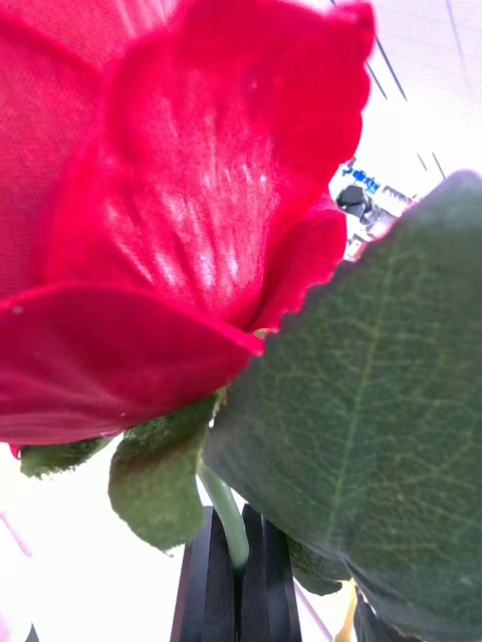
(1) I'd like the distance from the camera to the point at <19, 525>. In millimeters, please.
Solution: It's 397 mm away.
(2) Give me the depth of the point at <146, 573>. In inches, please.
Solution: Depth: 17.2 in.
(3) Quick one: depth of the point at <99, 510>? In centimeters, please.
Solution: About 46.6 cm.
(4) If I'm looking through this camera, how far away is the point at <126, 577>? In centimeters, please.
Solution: Close to 41.9 cm.
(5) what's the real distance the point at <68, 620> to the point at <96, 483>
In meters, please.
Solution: The distance is about 0.157 m.
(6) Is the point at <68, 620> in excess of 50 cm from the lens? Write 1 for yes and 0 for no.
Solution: 0
